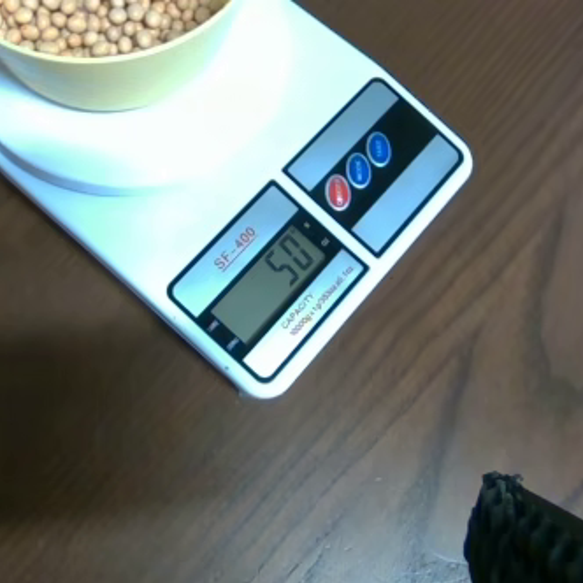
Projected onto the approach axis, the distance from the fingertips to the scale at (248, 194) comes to 16.5 centimetres.
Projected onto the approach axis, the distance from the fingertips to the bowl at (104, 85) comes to 15.5 centimetres.
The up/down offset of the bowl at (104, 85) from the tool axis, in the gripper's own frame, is 5.7 centimetres up.
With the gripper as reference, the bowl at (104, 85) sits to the left.
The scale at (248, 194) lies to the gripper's right.
